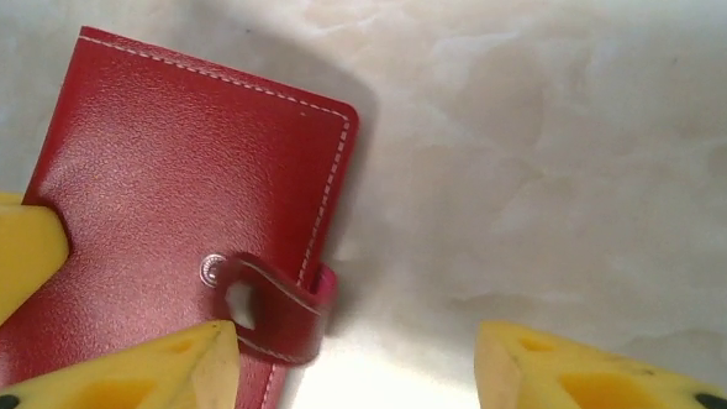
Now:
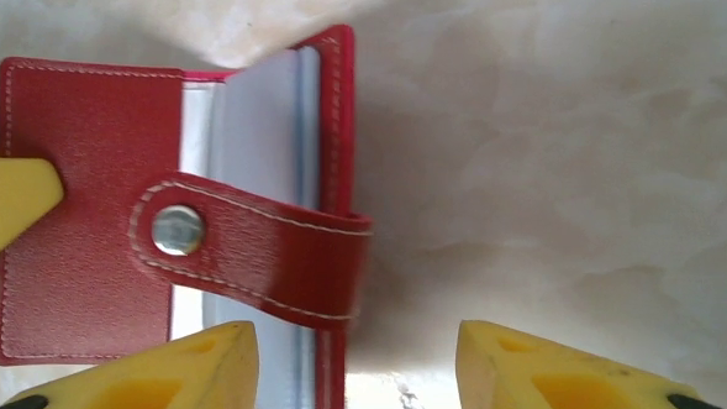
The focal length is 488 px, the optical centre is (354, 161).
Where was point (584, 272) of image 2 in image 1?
[635, 333]
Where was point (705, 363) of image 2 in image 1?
out of view
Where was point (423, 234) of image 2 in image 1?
[450, 281]
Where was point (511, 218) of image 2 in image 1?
[553, 269]
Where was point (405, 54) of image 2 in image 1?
[435, 79]
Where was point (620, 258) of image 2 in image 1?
[676, 320]
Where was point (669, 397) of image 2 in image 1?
on the gripper
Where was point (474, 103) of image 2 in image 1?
[514, 139]
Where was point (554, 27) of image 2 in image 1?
[609, 63]
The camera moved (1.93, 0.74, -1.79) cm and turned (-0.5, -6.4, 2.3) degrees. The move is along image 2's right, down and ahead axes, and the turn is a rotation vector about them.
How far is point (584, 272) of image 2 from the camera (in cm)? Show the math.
In image 1: (635, 333)
Lens distortion: small
Without the rotation = (635, 333) rotated by (0.5, 6.4, -2.3) degrees = (719, 328)
Parallax in x = 719 - 584 = 135 px
Pixels from centre = 719 - 354 = 365 px
Depth = (focal length × move right - pixels from centre × move ahead) / parallax = (488 × 1.93 - 365 × (-1.79)) / 135 = (941.84 - (-653.35)) / 135 = 1595.19 / 135 = 11.8 cm
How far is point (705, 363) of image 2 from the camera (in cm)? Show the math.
In image 1: out of view, so can't triangulate
Estimated depth ≈ 10.4 cm
